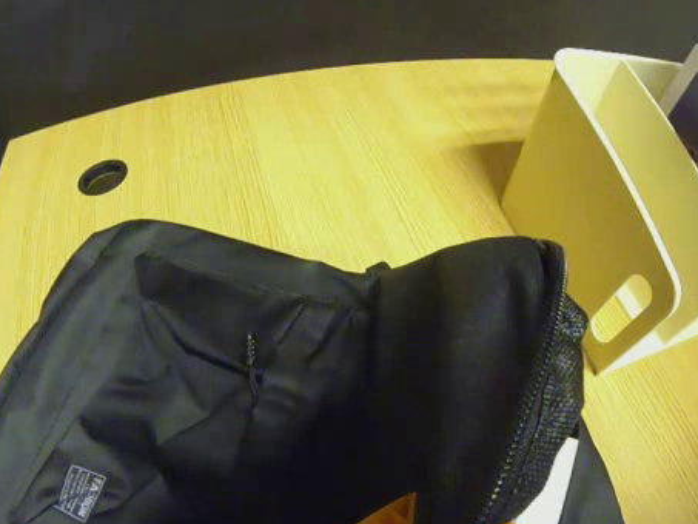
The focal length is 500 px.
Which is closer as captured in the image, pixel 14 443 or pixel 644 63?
pixel 14 443

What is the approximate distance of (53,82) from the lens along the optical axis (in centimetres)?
48.1

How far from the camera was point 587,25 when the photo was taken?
610 mm

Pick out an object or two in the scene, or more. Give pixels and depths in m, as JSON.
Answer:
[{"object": "cream bookshelf", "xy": [617, 199], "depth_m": 0.317}, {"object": "wooden table", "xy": [308, 151], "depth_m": 0.534}, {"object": "black schoolbag", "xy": [218, 415], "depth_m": 0.294}]

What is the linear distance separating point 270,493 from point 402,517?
0.619 ft

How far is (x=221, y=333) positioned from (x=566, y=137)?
31.7cm

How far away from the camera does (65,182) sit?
1.661ft

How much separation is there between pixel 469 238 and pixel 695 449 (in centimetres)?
31.5

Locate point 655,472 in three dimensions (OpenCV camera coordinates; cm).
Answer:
(25.3, 19.6, 31.8)

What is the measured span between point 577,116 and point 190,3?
1.386 ft

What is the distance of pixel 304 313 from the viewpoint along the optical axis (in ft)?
1.108

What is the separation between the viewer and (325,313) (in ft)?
1.113

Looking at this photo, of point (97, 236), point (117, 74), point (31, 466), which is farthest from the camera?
point (117, 74)

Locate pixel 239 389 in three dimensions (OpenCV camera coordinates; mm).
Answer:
(-73, 92, 307)

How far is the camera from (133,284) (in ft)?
1.117

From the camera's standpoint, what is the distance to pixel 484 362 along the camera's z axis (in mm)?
129

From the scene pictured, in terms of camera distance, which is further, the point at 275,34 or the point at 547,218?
the point at 275,34

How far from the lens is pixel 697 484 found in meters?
0.307
